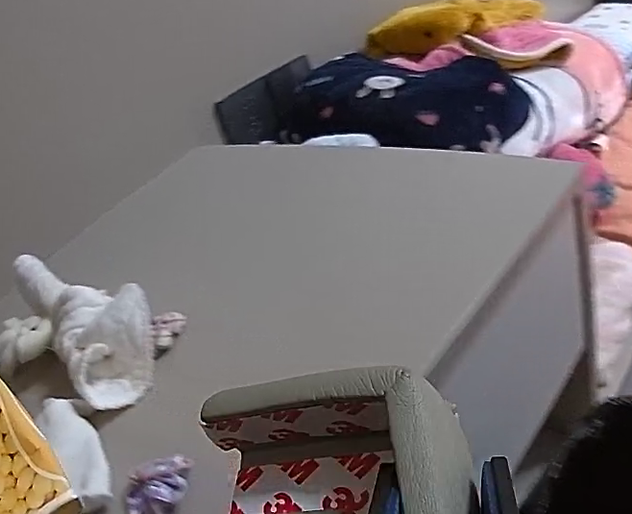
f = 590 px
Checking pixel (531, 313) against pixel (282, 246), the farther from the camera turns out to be pixel (282, 246).
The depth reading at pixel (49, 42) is 58.0 cm.
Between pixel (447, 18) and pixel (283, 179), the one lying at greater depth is pixel (447, 18).
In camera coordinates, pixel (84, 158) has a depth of 64.1 cm.
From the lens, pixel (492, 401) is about 35.2 cm away.
